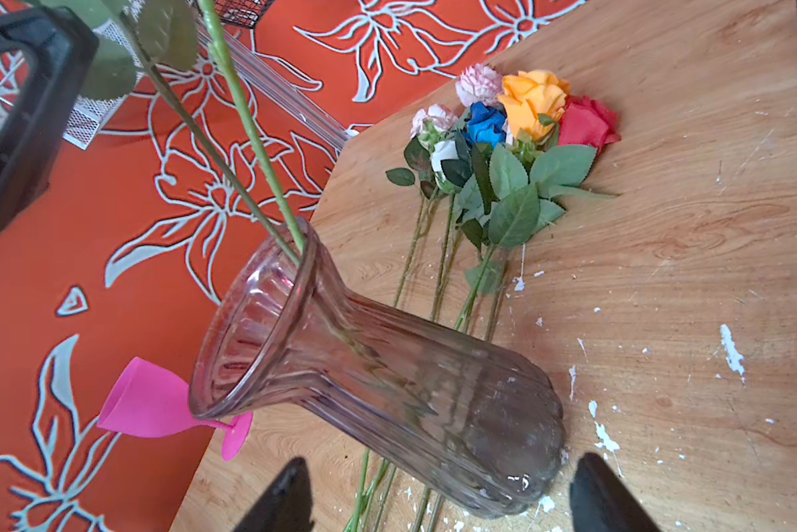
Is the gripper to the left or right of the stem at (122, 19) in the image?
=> right
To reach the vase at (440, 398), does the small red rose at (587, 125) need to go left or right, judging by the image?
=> left
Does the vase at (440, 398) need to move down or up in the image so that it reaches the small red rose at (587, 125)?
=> up
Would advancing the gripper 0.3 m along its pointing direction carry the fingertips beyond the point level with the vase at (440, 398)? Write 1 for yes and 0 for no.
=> 1
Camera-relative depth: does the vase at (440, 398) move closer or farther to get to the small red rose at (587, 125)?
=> farther
